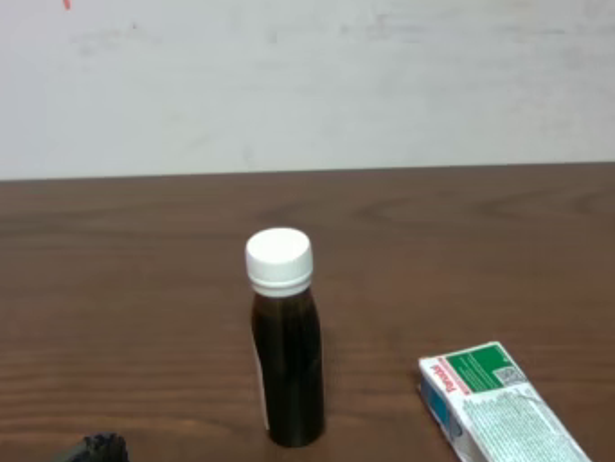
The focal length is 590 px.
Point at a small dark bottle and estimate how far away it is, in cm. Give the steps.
Pixel: (277, 250)
Edges: (255, 341), (319, 334)
Apparent size = √((319 - 255)² + (341 - 334)²) = 64 px
Actual size ≈ 3.0 cm
Depth = focal length · actual size / apparent size = 590 · 3.0 / 64 = 27.7 cm
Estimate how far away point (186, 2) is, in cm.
51.8
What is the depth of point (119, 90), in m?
0.551
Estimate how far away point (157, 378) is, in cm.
34.9
